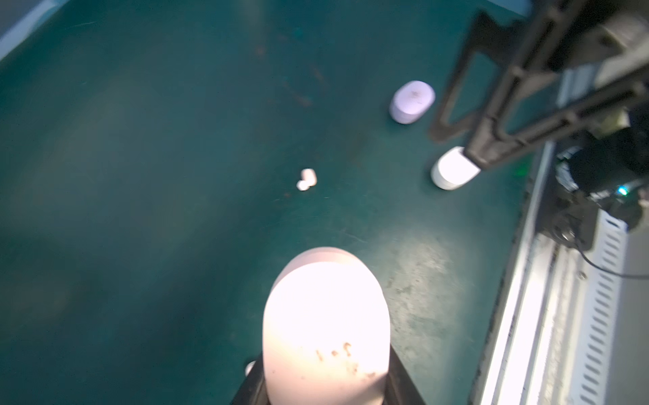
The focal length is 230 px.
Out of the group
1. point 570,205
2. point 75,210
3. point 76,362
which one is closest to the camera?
point 76,362

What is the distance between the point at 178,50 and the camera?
0.333 m

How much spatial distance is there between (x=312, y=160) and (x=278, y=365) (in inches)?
10.42

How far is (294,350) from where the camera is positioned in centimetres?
6.9

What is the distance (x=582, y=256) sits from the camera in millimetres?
287

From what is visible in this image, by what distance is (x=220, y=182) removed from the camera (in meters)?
0.289

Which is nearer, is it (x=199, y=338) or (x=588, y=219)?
(x=199, y=338)

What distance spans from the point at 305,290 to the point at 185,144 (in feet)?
1.019

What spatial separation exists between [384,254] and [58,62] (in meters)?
0.505

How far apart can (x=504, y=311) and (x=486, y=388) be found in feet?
0.280

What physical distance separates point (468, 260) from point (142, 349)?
1.270 ft

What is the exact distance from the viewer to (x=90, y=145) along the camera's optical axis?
290mm

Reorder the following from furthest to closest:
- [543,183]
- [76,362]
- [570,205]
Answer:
[543,183], [570,205], [76,362]

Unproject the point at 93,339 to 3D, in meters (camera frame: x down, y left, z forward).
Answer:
(0.112, 0.239, 0.240)

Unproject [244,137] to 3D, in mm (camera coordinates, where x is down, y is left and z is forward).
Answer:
(-111, 101, 306)

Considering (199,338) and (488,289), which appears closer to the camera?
(199,338)

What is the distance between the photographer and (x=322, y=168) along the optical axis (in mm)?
303

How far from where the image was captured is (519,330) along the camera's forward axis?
10.65 inches

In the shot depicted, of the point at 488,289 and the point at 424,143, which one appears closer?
the point at 488,289

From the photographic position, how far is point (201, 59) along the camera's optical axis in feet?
1.086

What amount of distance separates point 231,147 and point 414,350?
12.70 inches

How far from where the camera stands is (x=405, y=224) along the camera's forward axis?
0.292 metres

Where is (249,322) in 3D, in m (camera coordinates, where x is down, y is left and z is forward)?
(0.101, 0.077, 0.253)
